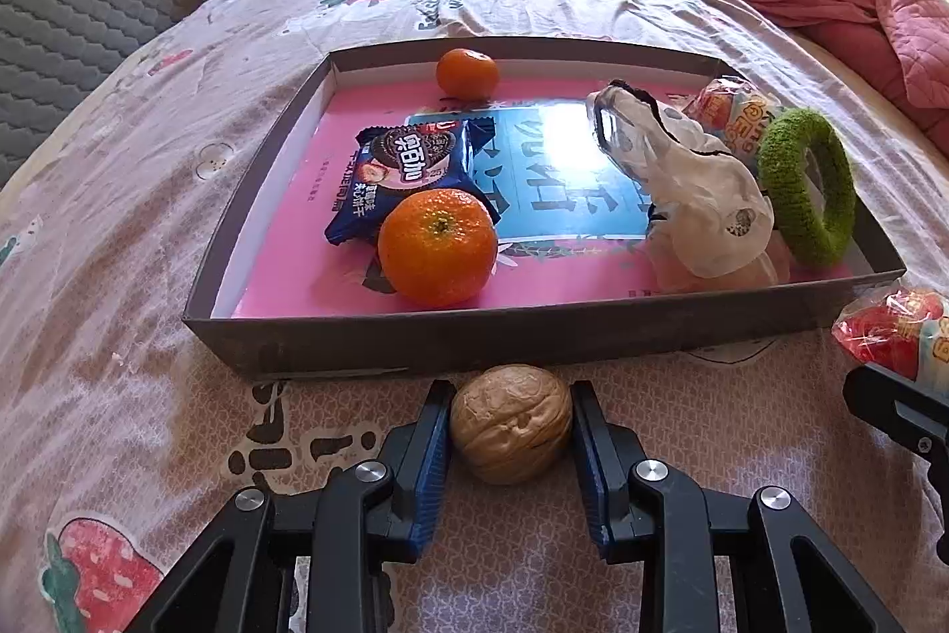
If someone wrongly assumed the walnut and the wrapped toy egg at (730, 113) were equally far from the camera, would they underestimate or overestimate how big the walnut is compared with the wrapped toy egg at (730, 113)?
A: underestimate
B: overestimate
B
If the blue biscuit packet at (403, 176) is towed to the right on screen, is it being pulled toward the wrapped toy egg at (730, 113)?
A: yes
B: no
A
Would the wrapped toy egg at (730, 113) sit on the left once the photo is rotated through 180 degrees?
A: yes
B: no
A
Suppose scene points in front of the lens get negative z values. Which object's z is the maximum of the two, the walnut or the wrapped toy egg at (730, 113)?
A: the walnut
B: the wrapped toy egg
A
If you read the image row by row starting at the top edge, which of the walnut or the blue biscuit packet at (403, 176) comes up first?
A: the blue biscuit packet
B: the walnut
A
